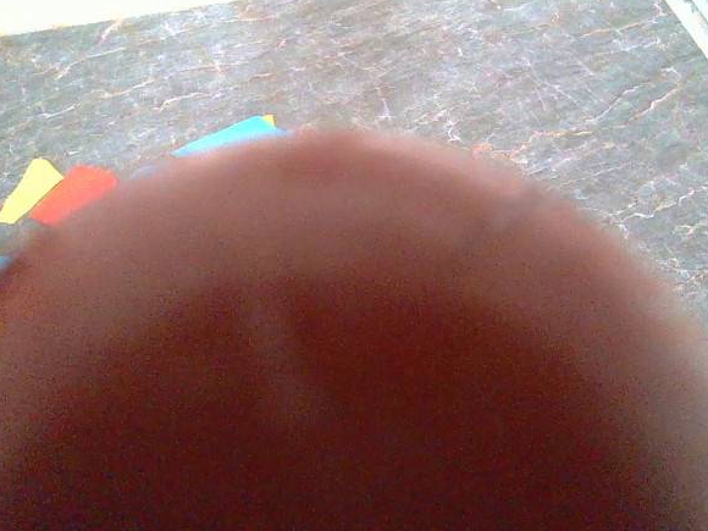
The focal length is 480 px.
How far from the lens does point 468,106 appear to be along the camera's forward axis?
1.284 ft

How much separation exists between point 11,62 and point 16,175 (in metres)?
0.18

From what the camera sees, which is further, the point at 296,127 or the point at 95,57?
the point at 95,57

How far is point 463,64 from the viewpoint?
41.8 centimetres

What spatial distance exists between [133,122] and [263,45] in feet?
0.47

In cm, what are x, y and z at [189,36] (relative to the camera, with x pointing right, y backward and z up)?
(-17.0, -48.7, 23.8)

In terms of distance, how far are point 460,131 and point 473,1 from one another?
0.582 ft

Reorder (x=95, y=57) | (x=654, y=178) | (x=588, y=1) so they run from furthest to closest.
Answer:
(x=95, y=57) > (x=588, y=1) > (x=654, y=178)

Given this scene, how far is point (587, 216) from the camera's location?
32.5 cm

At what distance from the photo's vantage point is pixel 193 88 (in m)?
0.44

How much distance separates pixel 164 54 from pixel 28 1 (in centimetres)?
18.1

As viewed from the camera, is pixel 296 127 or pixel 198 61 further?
pixel 198 61

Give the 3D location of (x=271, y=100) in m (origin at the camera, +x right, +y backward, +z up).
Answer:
(-0.073, -0.423, 0.147)

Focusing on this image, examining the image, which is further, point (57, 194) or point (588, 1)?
point (588, 1)

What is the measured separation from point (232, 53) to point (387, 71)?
0.522 feet

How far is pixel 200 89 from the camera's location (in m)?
0.44

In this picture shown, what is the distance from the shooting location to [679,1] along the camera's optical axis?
1.440ft

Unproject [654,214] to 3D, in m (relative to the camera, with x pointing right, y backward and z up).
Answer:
(0.206, -0.321, 0.035)

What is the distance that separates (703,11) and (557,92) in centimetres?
20.7

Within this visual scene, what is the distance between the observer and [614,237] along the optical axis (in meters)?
0.32

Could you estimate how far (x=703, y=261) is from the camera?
300mm

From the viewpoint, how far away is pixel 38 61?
49.7 centimetres

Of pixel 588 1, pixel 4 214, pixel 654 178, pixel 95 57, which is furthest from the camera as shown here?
pixel 95 57
